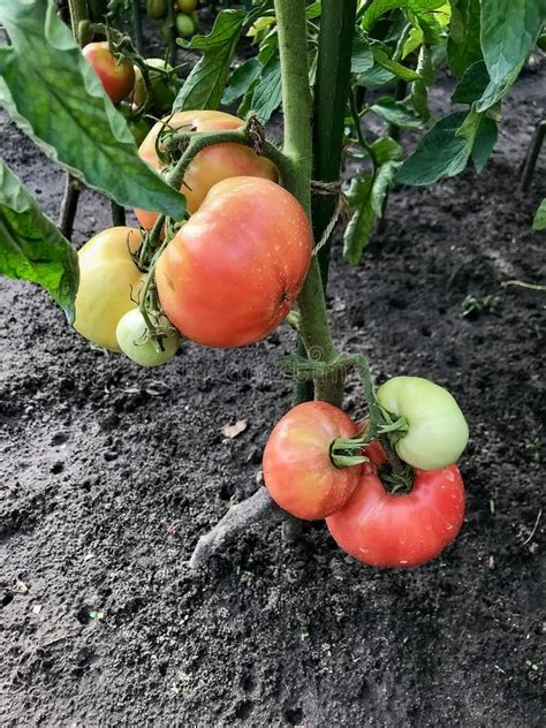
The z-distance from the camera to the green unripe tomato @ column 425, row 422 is 0.71 meters.
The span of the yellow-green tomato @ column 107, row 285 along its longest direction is 0.07 meters.
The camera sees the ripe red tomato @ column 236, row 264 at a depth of 0.61 meters.
